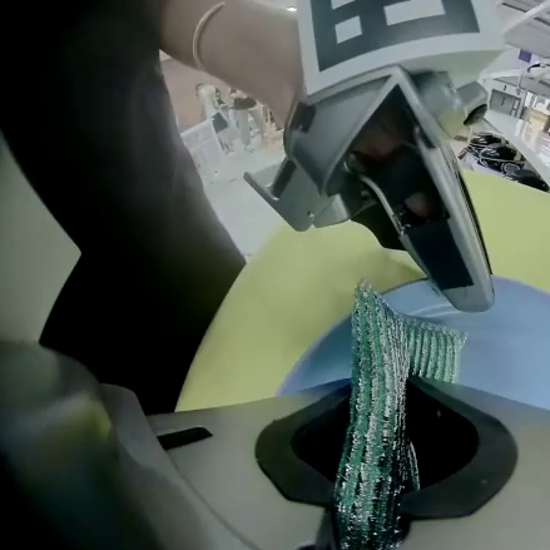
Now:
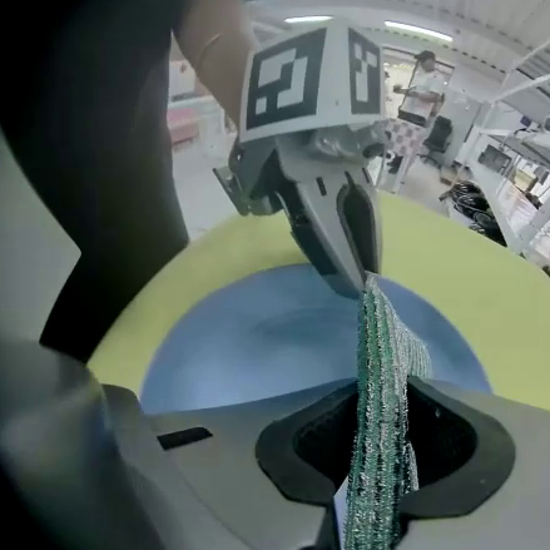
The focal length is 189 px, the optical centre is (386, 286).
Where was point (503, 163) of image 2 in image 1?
[513, 105]
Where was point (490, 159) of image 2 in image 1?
[498, 104]
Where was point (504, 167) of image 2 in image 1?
[515, 109]
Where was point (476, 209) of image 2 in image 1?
[502, 160]
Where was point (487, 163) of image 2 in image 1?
[497, 108]
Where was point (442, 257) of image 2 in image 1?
[517, 228]
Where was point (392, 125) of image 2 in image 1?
hidden
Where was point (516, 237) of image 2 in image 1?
out of view
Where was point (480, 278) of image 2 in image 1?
out of view
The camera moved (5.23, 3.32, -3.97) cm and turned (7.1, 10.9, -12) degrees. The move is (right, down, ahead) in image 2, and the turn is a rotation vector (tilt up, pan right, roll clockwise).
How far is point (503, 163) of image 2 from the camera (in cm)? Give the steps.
In image 1: (513, 105)
Lens distortion: too large to triangulate
Depth by eye ≈ 394.9 cm
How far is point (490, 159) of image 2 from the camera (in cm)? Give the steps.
In image 1: (498, 104)
Lens distortion: too large to triangulate
Depth by eye ≈ 392.2 cm
